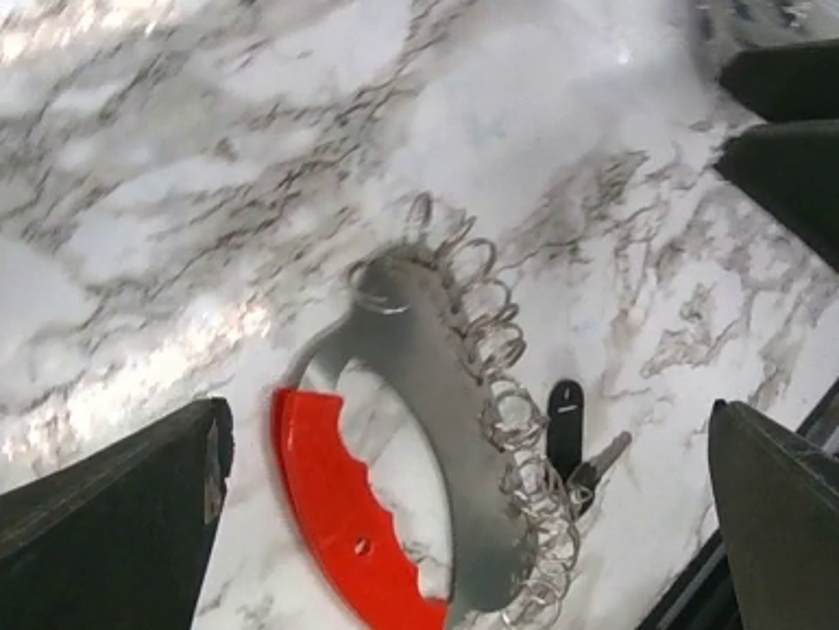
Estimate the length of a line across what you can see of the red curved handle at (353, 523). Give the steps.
Actual span: about 2.7 cm
Edges: (309, 546), (383, 508)
Span in the image = sqrt((383 - 309)^2 + (546 - 508)^2) = 83 px
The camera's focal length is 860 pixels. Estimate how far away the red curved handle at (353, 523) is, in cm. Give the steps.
Depth = focal length * actual span / span in the image = 860 * 2.7 / 83 = 28.0 cm
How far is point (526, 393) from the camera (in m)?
0.336
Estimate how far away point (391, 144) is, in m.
0.282
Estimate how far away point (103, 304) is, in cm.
21.7
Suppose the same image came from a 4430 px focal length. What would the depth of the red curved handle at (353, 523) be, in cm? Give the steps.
Depth = focal length * actual span / span in the image = 4430 * 2.7 / 83 = 144.1 cm
